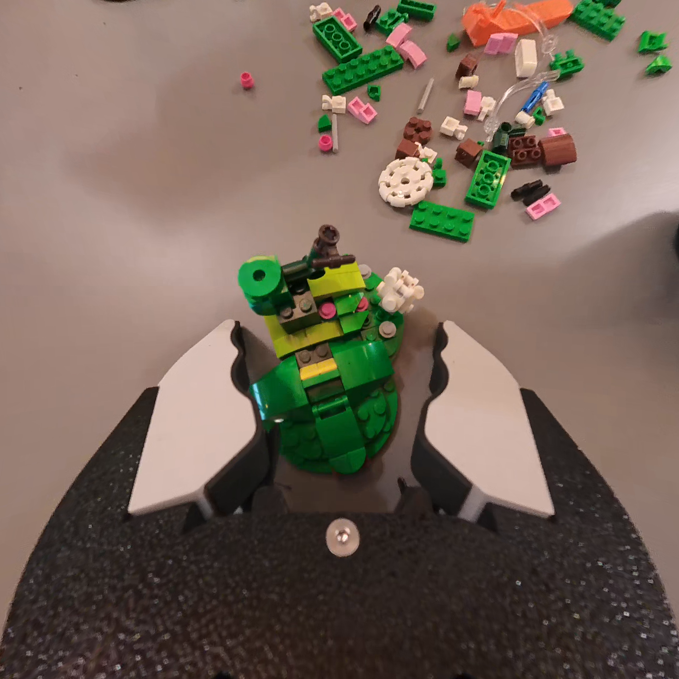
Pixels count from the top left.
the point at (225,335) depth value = 11.0 cm
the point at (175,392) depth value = 8.4 cm
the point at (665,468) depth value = 12.9 cm
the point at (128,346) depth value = 14.0 cm
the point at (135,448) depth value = 6.8 cm
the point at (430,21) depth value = 18.4 cm
